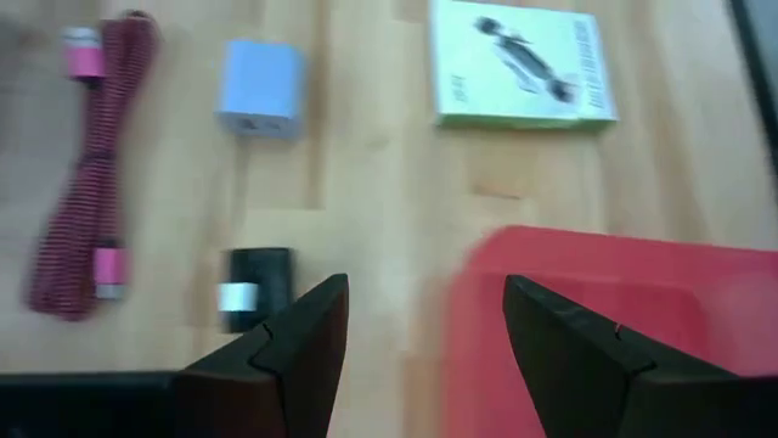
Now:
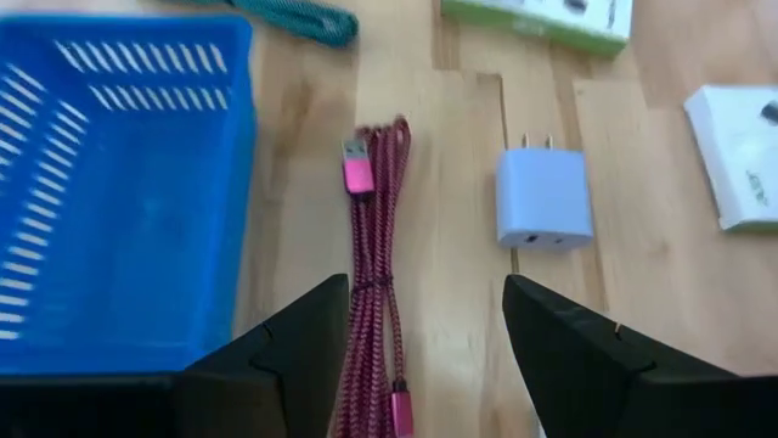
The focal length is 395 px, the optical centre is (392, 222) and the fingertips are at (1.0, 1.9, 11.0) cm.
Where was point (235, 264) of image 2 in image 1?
out of view
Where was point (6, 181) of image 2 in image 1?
out of view
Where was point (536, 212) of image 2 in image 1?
[245, 96]
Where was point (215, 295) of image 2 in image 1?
out of view
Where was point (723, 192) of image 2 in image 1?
[436, 92]
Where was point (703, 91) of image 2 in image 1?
[436, 2]
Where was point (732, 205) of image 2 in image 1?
[436, 101]
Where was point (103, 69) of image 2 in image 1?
out of view
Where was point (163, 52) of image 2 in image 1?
out of view
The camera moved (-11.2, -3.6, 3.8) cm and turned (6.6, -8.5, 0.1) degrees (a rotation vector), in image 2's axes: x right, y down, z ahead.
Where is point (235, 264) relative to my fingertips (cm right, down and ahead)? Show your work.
Match in image 1: out of view, so can't triangulate
Estimated depth ≈ 17.9 cm
Right of the camera = (x - centre x) * depth / focal length = (235 - 392) * 17.9 / 395 = -7.1 cm
Down from the camera = (y - centre y) * depth / focal length = (264 - 222) * 17.9 / 395 = 1.9 cm
From the fingertips = (right, down, depth) - fingertips = (-7.1, 1.9, 17.9) - (1.0, 1.9, 11.0) = (-8.1, 0.0, 6.9) cm
Between the fingers? no
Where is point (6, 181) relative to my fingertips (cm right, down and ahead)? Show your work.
Match in image 1: out of view, so can't triangulate
Estimated depth ≈ 16.9 cm
Right of the camera ≈ -16.7 cm
Down from the camera ≈ -1.8 cm
From the fingertips = (right, down, depth) - fingertips = (-16.7, -1.8, 16.9) - (1.0, 1.9, 11.0) = (-17.7, -3.7, 5.9) cm
Between the fingers? no
